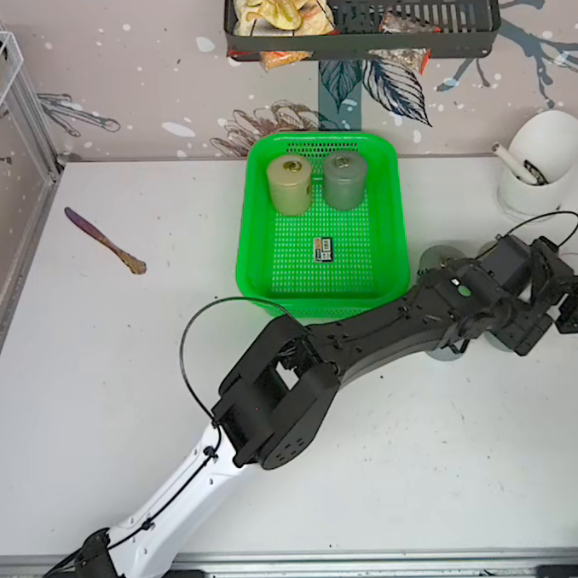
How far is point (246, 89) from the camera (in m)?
1.165
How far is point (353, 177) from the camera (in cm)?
109.8
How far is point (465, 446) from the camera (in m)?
0.871
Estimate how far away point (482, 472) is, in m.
0.850
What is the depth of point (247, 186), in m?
1.054
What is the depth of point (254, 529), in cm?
82.4
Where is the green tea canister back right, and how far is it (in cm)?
(343, 170), 108.6 cm
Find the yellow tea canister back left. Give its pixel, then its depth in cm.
(290, 175), 108.5 cm
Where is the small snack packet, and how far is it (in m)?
(396, 24), 0.925 m
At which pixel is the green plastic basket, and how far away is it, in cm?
(323, 232), 110.7 cm
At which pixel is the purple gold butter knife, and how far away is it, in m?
(136, 266), 1.066 m
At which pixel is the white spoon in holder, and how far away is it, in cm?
(524, 174), 106.4 cm
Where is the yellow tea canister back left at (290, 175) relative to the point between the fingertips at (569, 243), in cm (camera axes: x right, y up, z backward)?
-33.4, 9.9, -37.8
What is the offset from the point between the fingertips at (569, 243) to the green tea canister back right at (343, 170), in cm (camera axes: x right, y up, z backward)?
-24.2, 10.8, -37.9
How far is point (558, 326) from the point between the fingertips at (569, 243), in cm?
11.0
